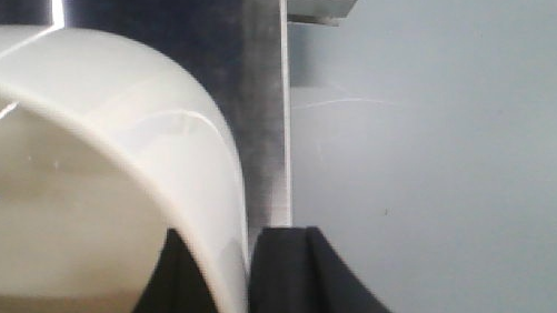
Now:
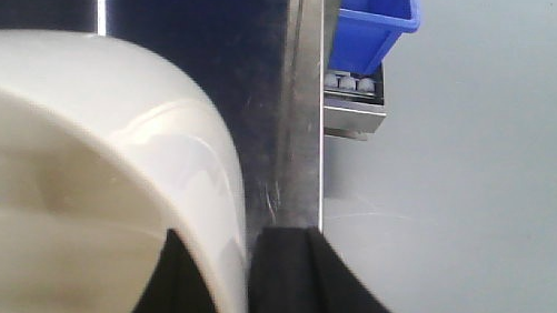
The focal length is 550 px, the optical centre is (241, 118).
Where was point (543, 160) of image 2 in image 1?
[516, 32]
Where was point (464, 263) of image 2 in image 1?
[436, 141]
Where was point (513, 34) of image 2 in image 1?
out of view
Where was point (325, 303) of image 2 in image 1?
on the gripper
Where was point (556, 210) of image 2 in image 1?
[527, 82]
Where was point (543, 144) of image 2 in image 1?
[517, 16]
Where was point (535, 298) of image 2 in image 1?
[504, 169]
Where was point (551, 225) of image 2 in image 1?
[522, 98]
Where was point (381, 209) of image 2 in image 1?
[355, 94]
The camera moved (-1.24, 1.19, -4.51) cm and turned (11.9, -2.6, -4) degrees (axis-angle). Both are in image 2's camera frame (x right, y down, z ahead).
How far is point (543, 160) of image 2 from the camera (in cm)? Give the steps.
In image 1: (516, 32)
Lens distortion: small
With the camera's turn undone = (516, 32) rotated by (-11.9, 2.6, 4) degrees = (547, 167)
Parallax in y = 167 - 160 = 7 px, too small to triangulate
Depth by eye ≈ 125.9 cm
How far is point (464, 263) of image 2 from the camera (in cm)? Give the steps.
In image 1: (436, 141)
Lens distortion: small
With the camera's turn undone = (436, 141) rotated by (-11.9, 2.6, 4) degrees = (466, 275)
Parallax in y = 275 - 263 = 12 px
Pixels from centre = 275 - 118 = 157 px
Depth = (focal length × move down - pixels from centre × move ahead) / parallax = (550 × 1.19 - 157 × (-4.51)) / 12 = (654.5 - (-708.07)) / 12 = 1362.57 / 12 = 113.5 cm
